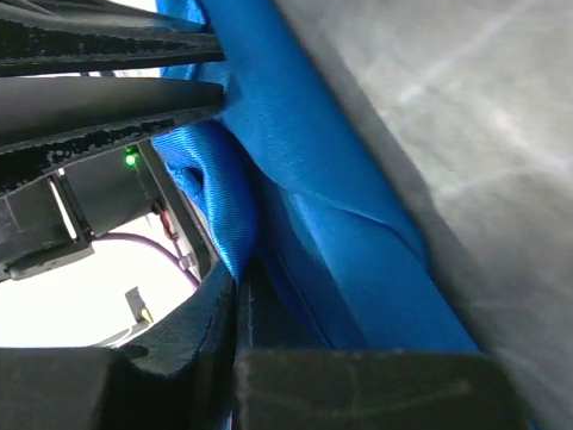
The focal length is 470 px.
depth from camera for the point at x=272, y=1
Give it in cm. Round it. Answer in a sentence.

The camera is separated from the point at x=272, y=1 by 9 cm.

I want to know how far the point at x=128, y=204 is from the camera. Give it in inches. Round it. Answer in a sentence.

The point at x=128, y=204 lies at roughly 14 in from the camera.

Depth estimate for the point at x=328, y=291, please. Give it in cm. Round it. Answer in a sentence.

The z-distance from the camera to the point at x=328, y=291 is 10 cm.

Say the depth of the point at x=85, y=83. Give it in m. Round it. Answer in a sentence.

The range from the camera to the point at x=85, y=83 is 0.11 m.

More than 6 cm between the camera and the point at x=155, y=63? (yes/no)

yes

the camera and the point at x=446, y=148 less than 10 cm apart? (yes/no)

yes

